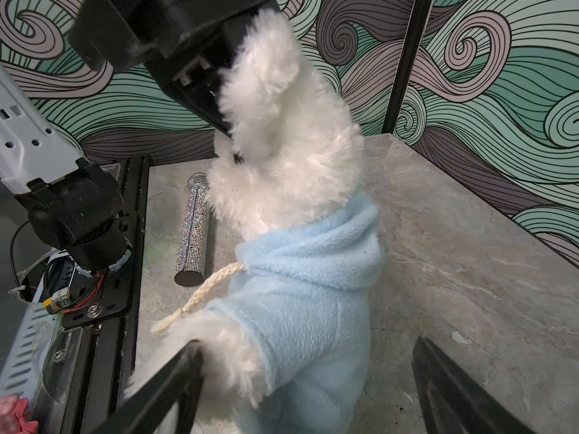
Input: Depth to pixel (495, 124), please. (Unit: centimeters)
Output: around 52.8 centimeters
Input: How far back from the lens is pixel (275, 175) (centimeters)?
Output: around 13.1 centimeters
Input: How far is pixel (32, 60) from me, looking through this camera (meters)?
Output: around 0.471 meters
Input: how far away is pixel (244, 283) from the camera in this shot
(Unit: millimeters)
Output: around 147 millimeters
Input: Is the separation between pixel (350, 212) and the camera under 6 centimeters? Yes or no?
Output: no
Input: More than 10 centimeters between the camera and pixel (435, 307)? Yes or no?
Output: yes
